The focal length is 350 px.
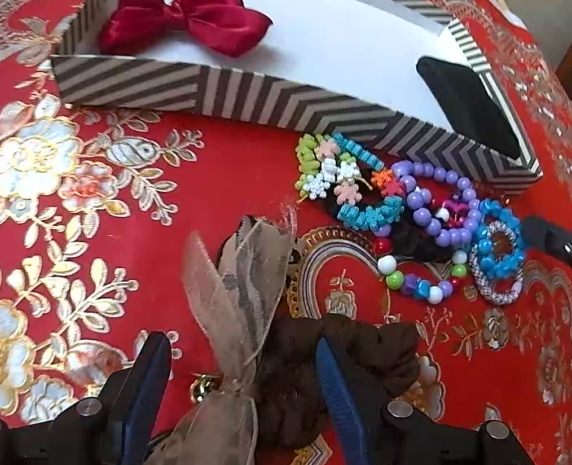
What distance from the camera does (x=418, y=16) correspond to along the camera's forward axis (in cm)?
31.7

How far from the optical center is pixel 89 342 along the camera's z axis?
0.120m

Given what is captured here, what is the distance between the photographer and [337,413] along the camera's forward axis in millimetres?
88

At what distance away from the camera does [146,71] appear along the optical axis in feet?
0.475

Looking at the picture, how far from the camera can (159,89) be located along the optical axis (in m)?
0.157

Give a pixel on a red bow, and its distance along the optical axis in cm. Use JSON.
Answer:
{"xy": [184, 17], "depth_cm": 18.7}

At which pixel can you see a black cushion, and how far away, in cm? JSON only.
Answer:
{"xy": [466, 108], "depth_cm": 22.9}

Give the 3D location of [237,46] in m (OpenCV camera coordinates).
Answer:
(-0.026, -0.112, 0.187)

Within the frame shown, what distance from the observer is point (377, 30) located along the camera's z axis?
285 millimetres

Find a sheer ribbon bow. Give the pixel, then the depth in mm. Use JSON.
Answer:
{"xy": [230, 342], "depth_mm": 110}

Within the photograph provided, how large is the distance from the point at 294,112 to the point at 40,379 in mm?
175

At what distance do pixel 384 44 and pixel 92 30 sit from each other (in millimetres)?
239

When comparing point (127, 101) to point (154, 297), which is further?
point (127, 101)

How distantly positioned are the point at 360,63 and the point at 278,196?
0.150 metres

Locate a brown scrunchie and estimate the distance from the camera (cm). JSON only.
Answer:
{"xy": [303, 376], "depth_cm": 12.4}

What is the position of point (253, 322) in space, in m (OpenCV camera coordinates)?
(-0.011, 0.030, 0.113)

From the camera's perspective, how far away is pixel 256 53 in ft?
0.710

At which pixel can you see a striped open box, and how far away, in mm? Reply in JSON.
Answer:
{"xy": [246, 96], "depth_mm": 165}

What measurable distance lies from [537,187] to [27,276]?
1.309 ft

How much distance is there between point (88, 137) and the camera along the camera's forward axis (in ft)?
0.516

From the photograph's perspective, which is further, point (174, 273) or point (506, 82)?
point (506, 82)

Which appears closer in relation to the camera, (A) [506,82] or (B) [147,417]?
(B) [147,417]
